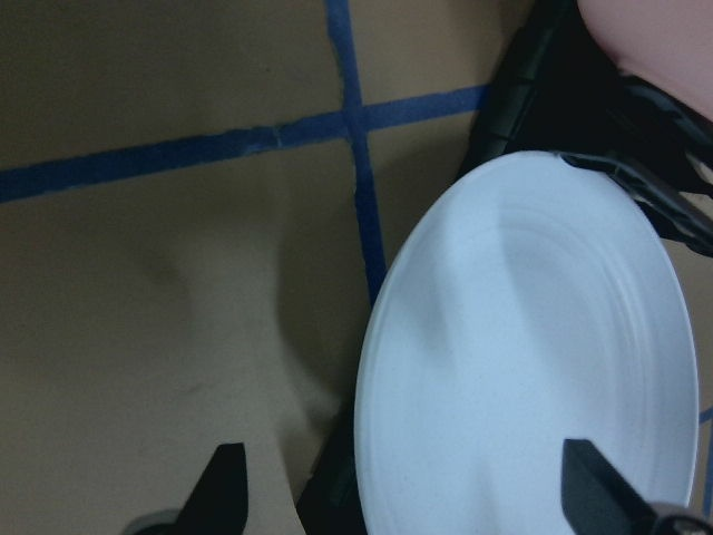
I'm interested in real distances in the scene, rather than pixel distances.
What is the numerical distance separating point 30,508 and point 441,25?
0.243 metres

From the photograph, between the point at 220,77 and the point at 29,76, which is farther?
the point at 220,77

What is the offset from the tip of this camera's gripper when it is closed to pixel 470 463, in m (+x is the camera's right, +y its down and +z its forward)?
(0.036, 0.026, 0.063)

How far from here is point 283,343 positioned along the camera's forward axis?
8.47 inches

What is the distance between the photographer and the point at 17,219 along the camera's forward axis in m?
0.167

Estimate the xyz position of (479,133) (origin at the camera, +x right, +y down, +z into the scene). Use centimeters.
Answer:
(5.1, -5.8, 22.1)

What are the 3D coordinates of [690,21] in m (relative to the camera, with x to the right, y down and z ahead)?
(0.112, -0.084, 0.173)

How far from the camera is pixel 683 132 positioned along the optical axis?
208mm

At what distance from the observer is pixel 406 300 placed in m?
0.186

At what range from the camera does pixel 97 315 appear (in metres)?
0.183

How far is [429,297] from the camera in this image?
198 millimetres

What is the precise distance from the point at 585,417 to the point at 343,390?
0.120 metres

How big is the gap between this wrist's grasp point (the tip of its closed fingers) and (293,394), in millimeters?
75

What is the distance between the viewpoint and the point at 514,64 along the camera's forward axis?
215mm

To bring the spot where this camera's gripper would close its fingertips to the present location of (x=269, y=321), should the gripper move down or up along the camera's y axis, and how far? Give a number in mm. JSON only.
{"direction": "up", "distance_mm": 36}

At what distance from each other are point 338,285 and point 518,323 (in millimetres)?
82

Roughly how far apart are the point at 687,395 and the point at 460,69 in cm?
19.3

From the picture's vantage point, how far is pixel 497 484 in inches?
9.06

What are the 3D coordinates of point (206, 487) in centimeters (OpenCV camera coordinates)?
(-3.6, 5.1, 12.1)

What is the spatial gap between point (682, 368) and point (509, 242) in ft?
0.399

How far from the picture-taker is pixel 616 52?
0.202 m

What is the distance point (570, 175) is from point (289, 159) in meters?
0.111

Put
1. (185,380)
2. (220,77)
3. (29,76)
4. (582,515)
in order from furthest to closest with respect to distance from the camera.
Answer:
(185,380) > (220,77) > (29,76) > (582,515)

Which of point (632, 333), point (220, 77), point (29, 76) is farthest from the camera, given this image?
point (632, 333)

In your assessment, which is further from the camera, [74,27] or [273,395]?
[273,395]

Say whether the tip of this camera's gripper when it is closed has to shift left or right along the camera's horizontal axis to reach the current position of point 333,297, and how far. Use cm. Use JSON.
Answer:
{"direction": "left", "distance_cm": 2.3}

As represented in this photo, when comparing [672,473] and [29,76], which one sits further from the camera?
[672,473]
